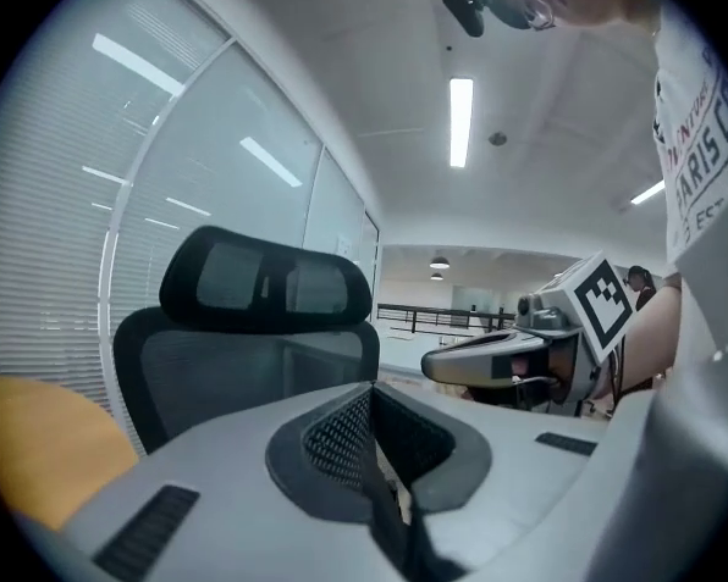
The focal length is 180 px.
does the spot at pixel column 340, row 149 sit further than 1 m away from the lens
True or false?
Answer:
True.
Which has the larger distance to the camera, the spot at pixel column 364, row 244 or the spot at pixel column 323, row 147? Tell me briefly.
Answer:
Farther: the spot at pixel column 364, row 244
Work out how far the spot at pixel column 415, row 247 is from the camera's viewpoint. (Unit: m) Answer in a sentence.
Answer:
The spot at pixel column 415, row 247 sits about 3.12 m away.
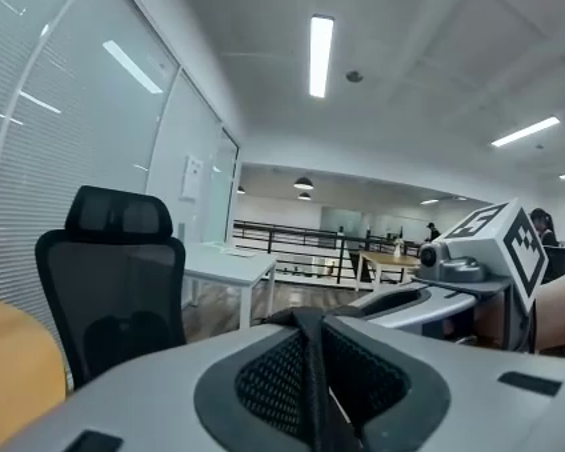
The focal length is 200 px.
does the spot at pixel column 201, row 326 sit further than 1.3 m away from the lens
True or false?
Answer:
True.
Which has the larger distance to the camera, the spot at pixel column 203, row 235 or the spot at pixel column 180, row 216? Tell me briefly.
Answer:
Farther: the spot at pixel column 203, row 235
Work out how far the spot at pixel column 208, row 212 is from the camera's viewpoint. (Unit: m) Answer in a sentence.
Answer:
The spot at pixel column 208, row 212 sits about 2.62 m away.
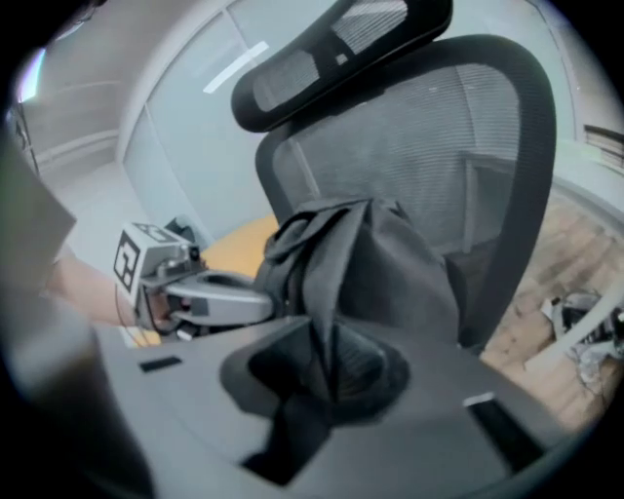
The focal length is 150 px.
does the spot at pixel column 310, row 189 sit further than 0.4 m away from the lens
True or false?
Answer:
False.
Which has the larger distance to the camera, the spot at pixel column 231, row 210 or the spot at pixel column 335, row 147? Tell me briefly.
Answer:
Farther: the spot at pixel column 231, row 210
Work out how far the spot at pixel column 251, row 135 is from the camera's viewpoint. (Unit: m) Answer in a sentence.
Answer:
The spot at pixel column 251, row 135 sits about 0.72 m away.
